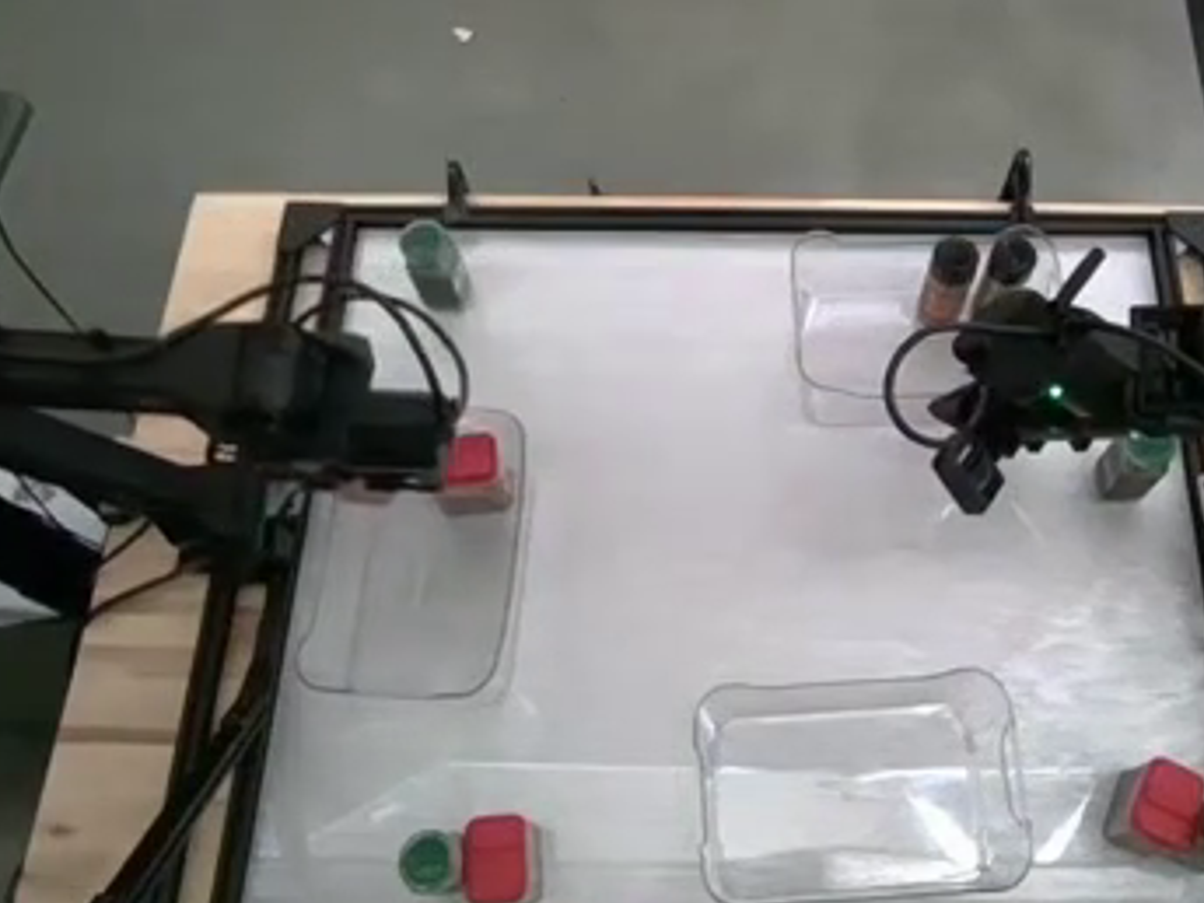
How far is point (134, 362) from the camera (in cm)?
68.0
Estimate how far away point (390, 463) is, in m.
0.75
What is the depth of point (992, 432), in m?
0.81
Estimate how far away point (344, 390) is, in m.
0.73
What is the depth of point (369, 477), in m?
0.88
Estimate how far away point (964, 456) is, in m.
0.78
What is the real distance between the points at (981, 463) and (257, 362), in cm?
48.3
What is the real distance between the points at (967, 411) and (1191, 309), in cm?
17.9
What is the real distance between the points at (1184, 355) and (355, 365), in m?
0.54
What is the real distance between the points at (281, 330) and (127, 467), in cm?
25.3
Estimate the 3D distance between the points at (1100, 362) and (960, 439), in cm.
12.8
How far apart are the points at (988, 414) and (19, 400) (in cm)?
63.9
